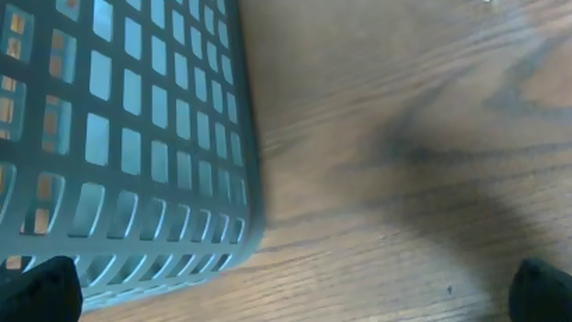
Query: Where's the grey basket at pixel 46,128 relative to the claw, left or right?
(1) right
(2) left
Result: 2
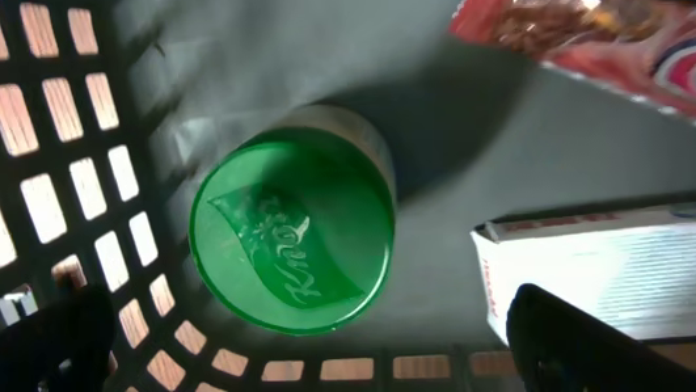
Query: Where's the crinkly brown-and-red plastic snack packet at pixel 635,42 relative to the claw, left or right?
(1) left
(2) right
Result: 2
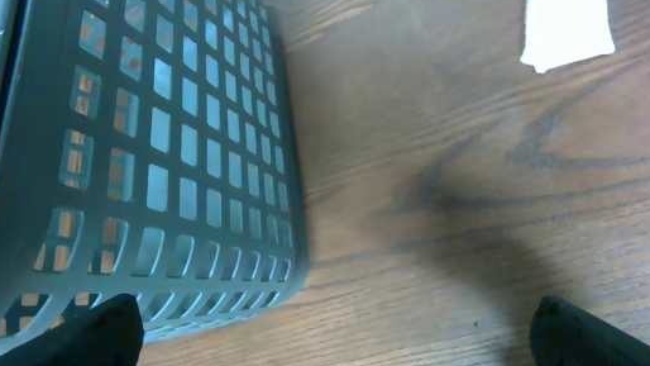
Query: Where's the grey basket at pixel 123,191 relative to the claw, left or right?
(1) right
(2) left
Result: 2
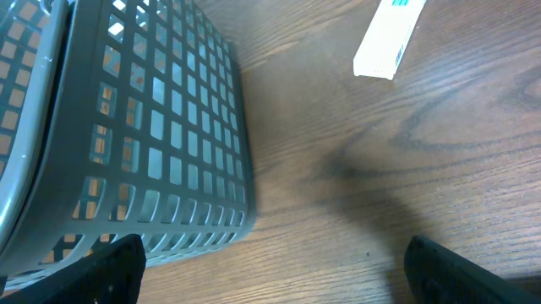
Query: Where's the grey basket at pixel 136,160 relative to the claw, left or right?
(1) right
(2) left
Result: 2
